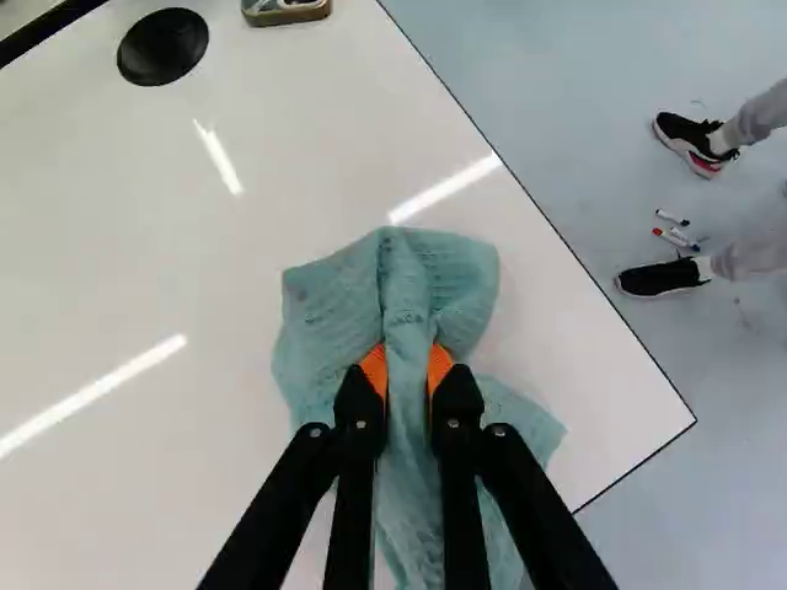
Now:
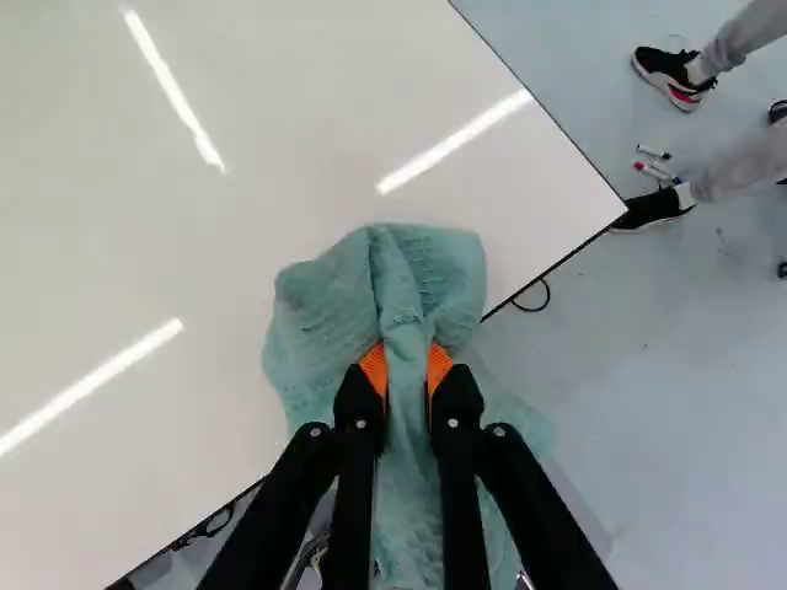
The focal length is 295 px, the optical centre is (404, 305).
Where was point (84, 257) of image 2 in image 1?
[112, 433]
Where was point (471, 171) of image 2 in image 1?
[530, 367]
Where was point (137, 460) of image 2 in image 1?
out of view
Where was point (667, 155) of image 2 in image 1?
[685, 222]
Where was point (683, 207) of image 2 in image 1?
[702, 278]
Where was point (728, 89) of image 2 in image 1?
[750, 161]
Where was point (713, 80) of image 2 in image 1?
[735, 151]
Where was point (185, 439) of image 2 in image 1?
out of view
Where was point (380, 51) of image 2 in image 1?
[438, 224]
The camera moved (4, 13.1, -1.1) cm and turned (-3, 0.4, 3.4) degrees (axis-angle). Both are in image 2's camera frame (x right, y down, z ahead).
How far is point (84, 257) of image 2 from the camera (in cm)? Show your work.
Same point in image 1: (112, 433)
Lens distortion: too large to triangulate
Depth by eye ≈ 22.0 cm
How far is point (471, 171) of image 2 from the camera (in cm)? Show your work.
Same point in image 1: (530, 367)
Lens distortion: small
With the camera's turn undone = (530, 367) rotated by (3, -0.4, -3.4) degrees = (529, 343)
Shift in y = 343 − 171 = 172 px
Pixels from centre = 343 − 305 = 38 px
Depth = (focal length × move down − pixels from centre × move ahead) / shift = (295 × 13.1 − 38 × (-1.1)) / 172 = (3864.5 − (-41.8)) / 172 = 3906.3 / 172 = 22.7 cm
